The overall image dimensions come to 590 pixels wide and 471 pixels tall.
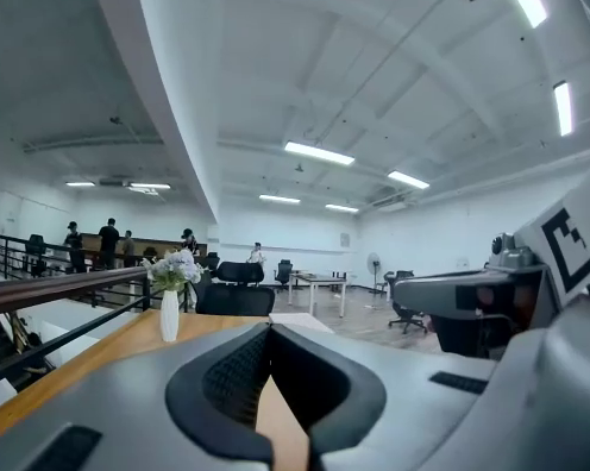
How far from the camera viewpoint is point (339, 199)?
6238mm

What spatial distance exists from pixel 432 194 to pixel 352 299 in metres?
3.82

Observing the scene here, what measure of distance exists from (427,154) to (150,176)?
7.40 metres

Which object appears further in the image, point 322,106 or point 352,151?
point 352,151

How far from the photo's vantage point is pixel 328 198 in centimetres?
606.5

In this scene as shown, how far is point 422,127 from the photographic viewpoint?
3011mm

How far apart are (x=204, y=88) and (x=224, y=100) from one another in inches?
35.93

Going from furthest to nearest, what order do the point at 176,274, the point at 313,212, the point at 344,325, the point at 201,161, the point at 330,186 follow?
the point at 313,212
the point at 330,186
the point at 344,325
the point at 201,161
the point at 176,274

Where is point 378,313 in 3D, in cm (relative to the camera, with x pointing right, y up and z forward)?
(195.9, -176.5, 384.5)

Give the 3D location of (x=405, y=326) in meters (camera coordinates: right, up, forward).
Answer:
(2.093, -1.666, 2.959)

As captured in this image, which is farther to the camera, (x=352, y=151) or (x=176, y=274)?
(x=352, y=151)

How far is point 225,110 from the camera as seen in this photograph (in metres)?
2.67

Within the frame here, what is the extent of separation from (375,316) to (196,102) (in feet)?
15.51

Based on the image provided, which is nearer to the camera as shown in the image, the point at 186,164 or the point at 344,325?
the point at 186,164

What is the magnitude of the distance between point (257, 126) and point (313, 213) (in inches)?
150.12

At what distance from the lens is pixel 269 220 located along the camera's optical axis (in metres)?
5.99

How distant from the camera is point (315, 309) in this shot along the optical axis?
13.056ft

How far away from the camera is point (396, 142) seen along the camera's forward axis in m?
3.56

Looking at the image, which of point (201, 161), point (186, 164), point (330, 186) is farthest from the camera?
point (330, 186)

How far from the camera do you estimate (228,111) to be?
2.70 meters

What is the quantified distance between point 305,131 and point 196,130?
2.28m

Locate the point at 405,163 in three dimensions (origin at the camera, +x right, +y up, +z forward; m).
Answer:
(2.943, 1.884, 4.334)

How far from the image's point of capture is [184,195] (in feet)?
16.46
